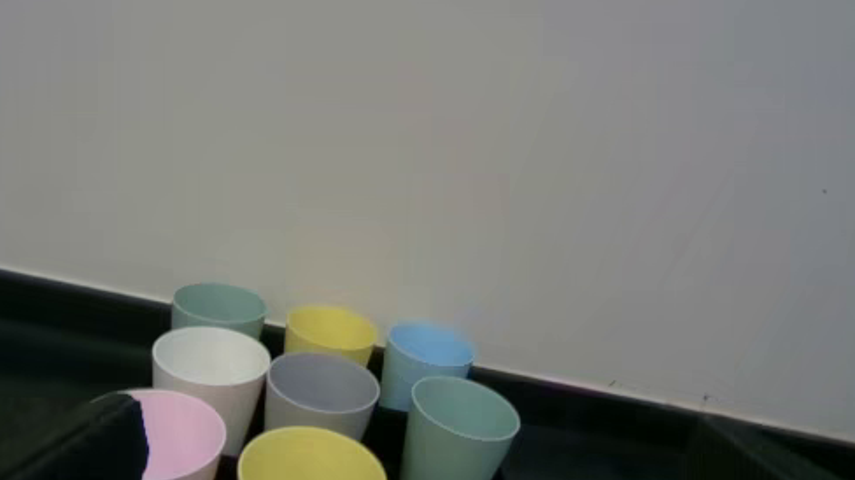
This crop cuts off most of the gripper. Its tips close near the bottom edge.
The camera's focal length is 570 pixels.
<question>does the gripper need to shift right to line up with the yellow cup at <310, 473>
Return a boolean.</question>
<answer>false</answer>
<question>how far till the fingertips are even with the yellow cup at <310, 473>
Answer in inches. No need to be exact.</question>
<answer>6in</answer>
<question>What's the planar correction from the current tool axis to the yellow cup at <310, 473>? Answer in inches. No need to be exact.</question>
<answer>left 2in, then down 7in</answer>
